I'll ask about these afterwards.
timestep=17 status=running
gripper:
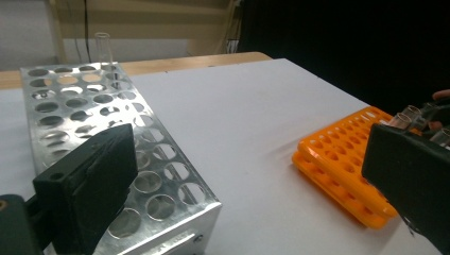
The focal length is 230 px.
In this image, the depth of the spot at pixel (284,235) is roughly twenty-four centimetres.
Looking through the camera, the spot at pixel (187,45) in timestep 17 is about two hundred forty-two centimetres away.
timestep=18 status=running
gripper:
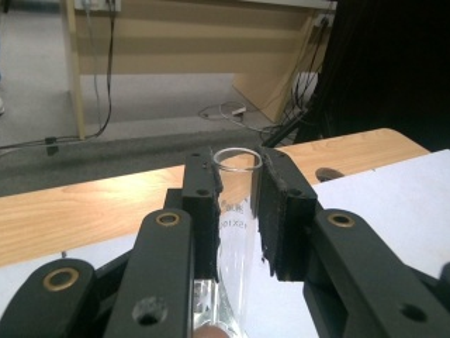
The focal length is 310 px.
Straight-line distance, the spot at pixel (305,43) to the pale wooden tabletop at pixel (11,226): one hundred seventy centimetres.
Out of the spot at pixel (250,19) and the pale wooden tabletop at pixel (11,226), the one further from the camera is the spot at pixel (250,19).
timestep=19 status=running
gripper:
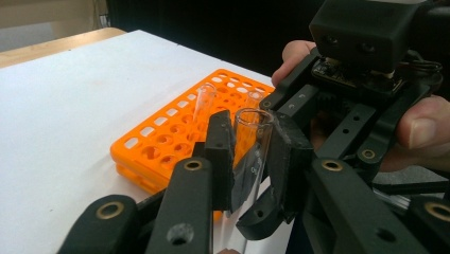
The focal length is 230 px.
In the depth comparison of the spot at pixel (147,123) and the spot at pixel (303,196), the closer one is the spot at pixel (303,196).
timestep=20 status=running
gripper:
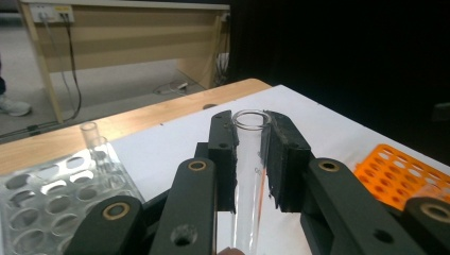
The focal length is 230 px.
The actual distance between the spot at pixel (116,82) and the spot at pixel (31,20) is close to ninety-one centimetres.
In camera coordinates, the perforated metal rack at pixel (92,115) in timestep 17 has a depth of twenty-one centimetres.
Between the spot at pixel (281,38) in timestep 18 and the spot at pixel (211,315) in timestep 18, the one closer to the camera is the spot at pixel (211,315) in timestep 18.
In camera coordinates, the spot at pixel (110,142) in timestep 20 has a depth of thirty-eight centimetres.
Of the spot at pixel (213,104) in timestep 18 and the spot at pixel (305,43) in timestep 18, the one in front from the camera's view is the spot at pixel (305,43) in timestep 18.
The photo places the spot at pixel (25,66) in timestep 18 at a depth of two hundred two centimetres.
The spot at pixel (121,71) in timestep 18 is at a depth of one hundred thirty-six centimetres.
